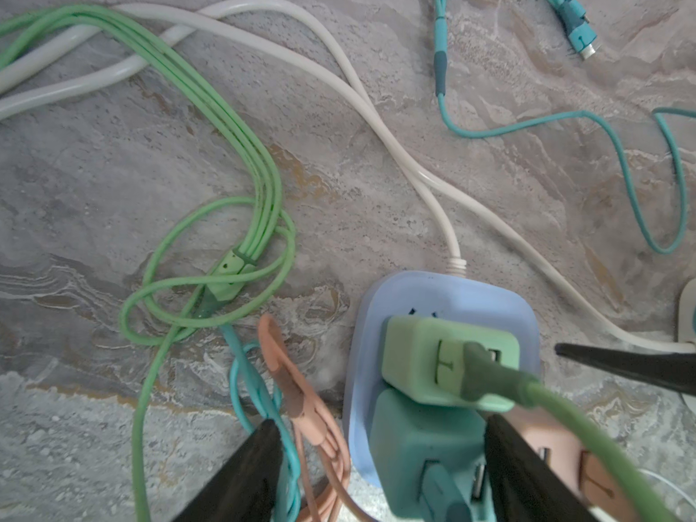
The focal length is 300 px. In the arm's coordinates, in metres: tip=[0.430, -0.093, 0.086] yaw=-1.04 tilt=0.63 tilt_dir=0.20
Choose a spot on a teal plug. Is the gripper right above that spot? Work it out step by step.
Teal plug: pixel (425, 454)
Where the gripper would land: (359, 397)
Error right in the picture ≈ 0.013 m
Error up in the picture ≈ -0.004 m
Picture right, in the arm's axes = (cos(yaw), sin(yaw)) = (cos(-1.04), sin(-1.04)) = (0.506, -0.862)
Picture up, in the arm's axes = (-sin(yaw), cos(yaw)) = (0.862, 0.506)
Move = error right · picture right + error up · picture up = 0.013 · (0.506, -0.862) + (-0.004) · (0.862, 0.506) = (0.003, -0.013) m
New position = tip + move = (0.430, -0.093) + (0.003, -0.013) = (0.433, -0.106) m
Length of the move = √(0.003² + (-0.013)²) = 0.013 m
Lined up (within 0.02 m)? 0.013 < 0.02, so yes
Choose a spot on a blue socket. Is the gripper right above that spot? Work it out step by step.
Blue socket: pixel (365, 339)
Where the gripper would land: (359, 397)
Error right in the picture ≈ 0.002 m
Error up in the picture ≈ 0.023 m
Picture right, in the arm's axes = (cos(yaw), sin(yaw)) = (cos(-1.04), sin(-1.04)) = (0.506, -0.862)
Picture up, in the arm's axes = (-sin(yaw), cos(yaw)) = (0.862, 0.506)
Move = error right · picture right + error up · picture up = 0.002 · (0.506, -0.862) + 0.023 · (0.862, 0.506) = (0.021, 0.010) m
New position = tip + move = (0.430, -0.093) + (0.021, 0.010) = (0.451, -0.083) m
Length of the move = √(0.021² + 0.010²) = 0.023 m
Lined up (within 0.02 m)? 0.023 ≥ 0.02, so no
